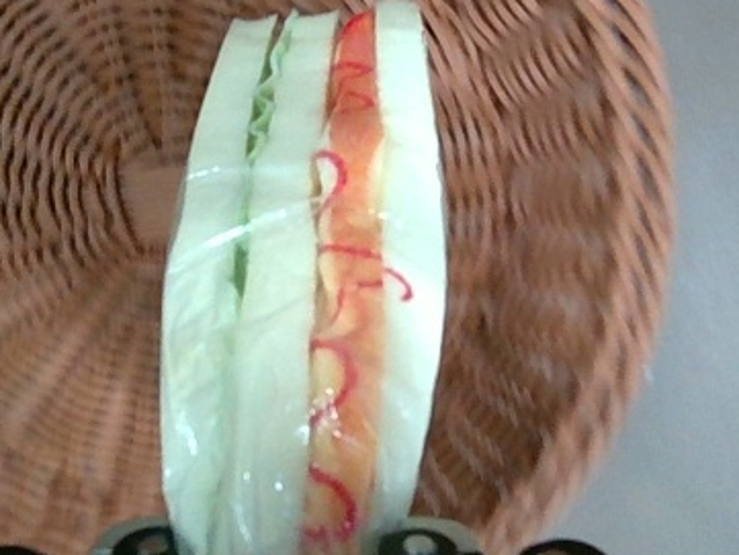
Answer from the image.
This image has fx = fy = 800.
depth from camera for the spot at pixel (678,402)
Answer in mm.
295
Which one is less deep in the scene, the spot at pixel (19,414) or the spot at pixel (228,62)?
spot at pixel (228,62)
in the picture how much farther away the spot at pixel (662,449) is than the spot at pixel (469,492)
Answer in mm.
49
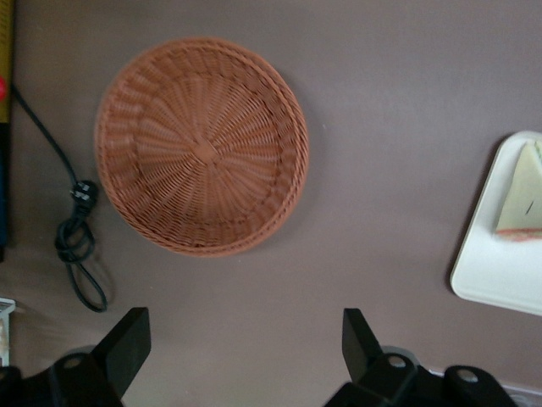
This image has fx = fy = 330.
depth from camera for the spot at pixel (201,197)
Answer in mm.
503
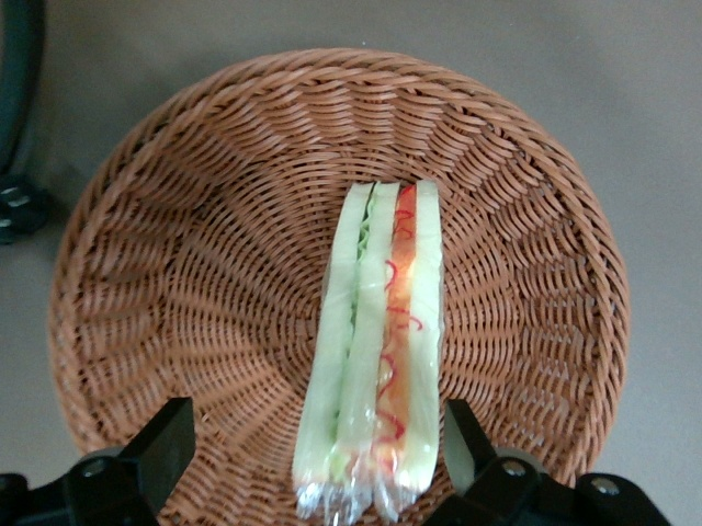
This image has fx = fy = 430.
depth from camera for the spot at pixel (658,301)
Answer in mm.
275
